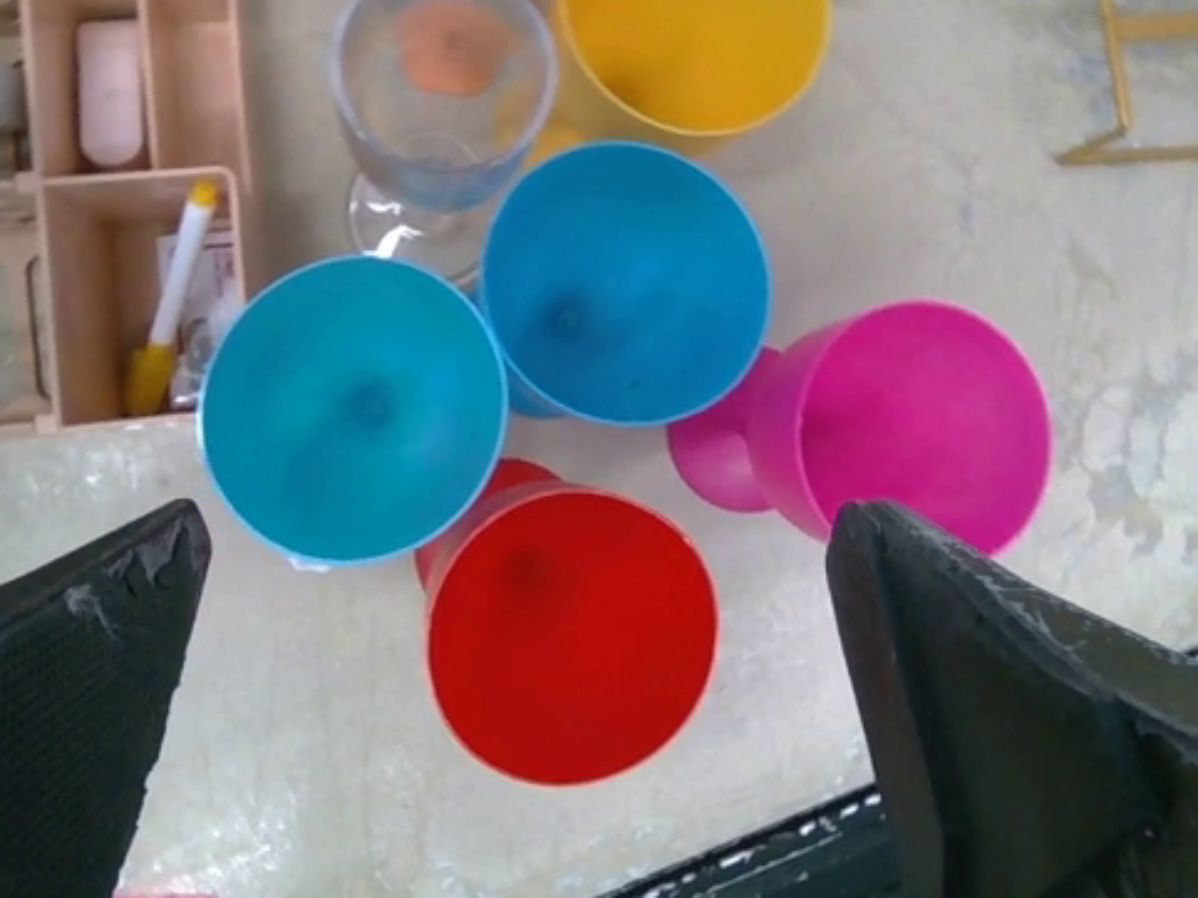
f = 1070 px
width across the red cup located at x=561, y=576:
0.09 m
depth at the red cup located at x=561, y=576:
0.38 m
